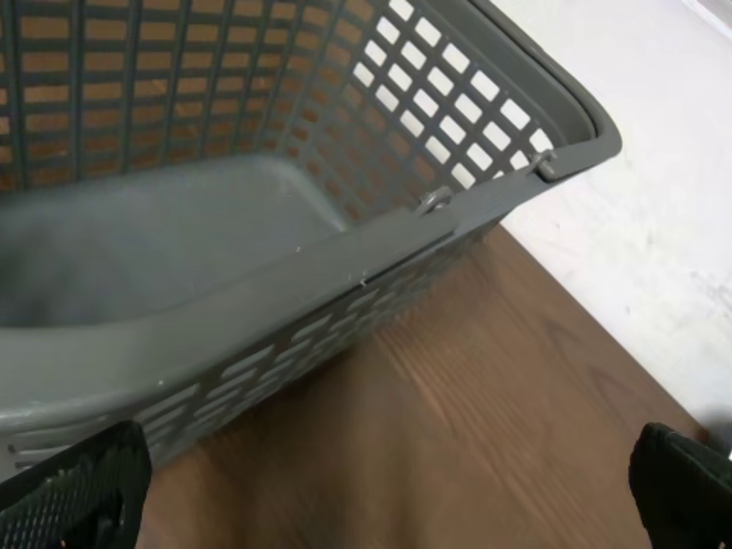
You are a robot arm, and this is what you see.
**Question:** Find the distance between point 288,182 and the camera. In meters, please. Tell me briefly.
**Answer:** The camera is separated from point 288,182 by 0.527 m.

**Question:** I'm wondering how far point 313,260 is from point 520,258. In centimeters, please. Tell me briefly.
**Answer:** The 3D distance between point 520,258 and point 313,260 comes to 61.6 cm.

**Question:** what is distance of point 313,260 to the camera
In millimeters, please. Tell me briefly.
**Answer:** The estimated depth of point 313,260 from the camera is 141 mm.

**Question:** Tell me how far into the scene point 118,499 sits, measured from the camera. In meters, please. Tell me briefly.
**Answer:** From the lens, point 118,499 is about 0.088 m away.

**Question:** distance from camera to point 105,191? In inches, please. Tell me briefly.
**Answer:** In camera coordinates, point 105,191 has a depth of 16.6 in.

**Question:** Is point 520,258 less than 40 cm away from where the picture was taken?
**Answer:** No

